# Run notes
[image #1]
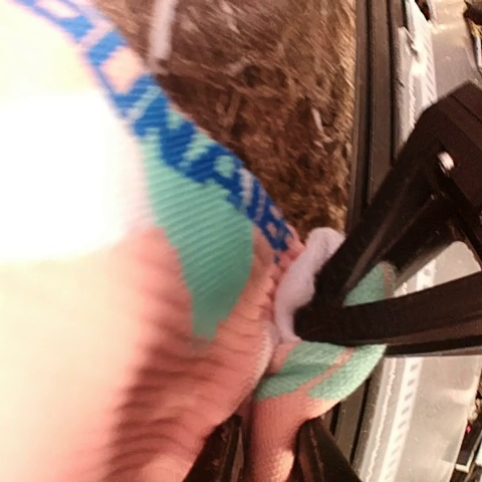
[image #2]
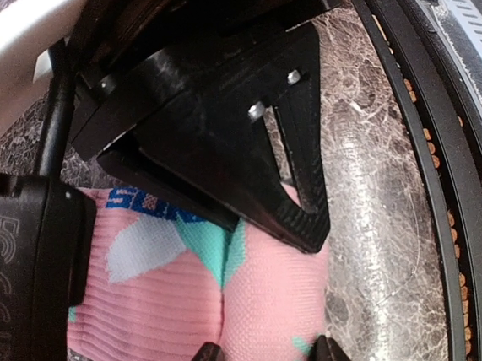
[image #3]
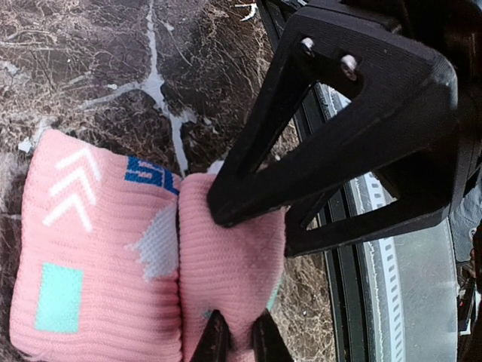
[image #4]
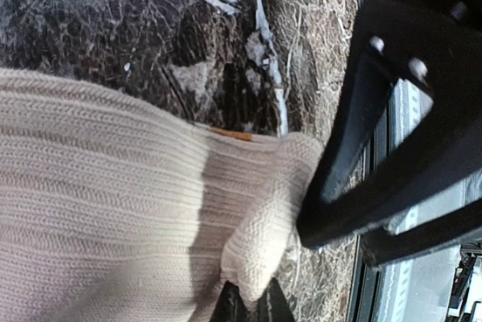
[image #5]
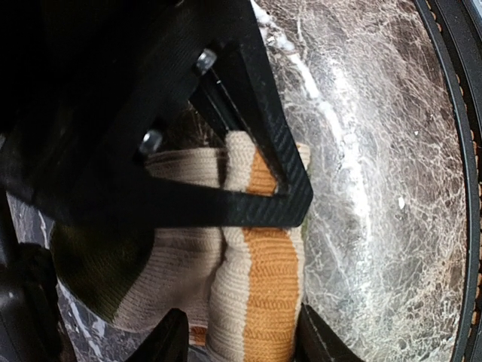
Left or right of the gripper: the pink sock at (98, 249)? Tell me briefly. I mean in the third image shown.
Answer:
My answer: left.
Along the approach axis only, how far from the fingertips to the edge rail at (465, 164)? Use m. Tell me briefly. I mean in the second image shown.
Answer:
Estimated 0.073 m.
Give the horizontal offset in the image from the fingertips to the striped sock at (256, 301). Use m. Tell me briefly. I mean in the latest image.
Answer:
Best guess: 0.005 m right.
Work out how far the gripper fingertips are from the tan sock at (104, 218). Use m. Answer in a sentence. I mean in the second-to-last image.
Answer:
Distance is 0.054 m.
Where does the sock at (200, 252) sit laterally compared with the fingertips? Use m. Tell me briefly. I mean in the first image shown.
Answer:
Something like 0.017 m left.
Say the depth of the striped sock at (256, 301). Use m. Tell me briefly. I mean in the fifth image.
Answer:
Around 0.075 m.
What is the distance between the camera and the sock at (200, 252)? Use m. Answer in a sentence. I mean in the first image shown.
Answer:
The sock at (200, 252) sits about 0.085 m away.
